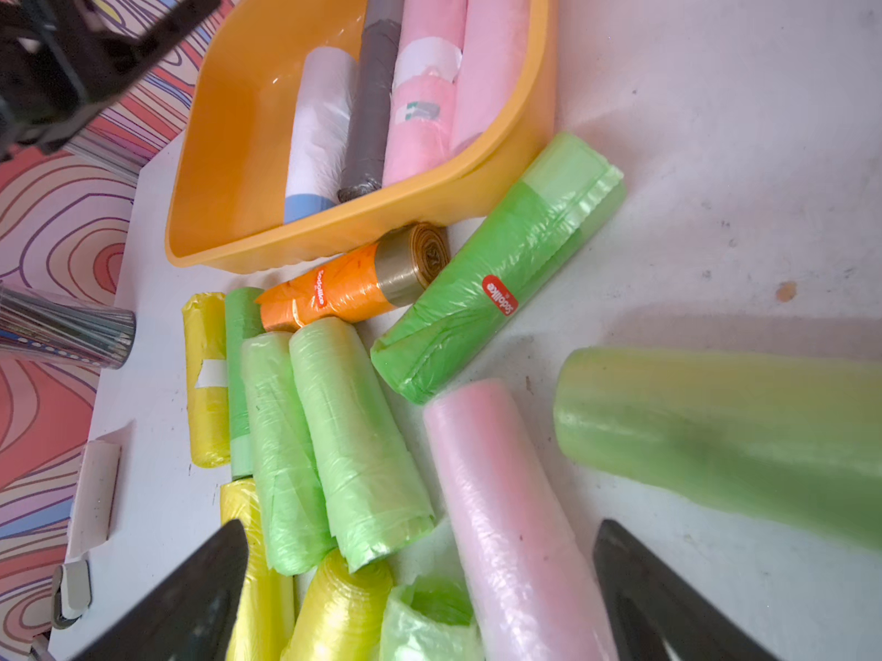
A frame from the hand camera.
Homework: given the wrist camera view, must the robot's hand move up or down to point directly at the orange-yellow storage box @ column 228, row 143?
Up.
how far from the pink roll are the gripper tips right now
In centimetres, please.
7.4 cm.
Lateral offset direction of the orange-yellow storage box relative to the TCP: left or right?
Left.
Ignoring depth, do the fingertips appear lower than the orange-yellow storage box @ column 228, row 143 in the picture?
Yes.
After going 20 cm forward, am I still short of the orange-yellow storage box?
Yes.
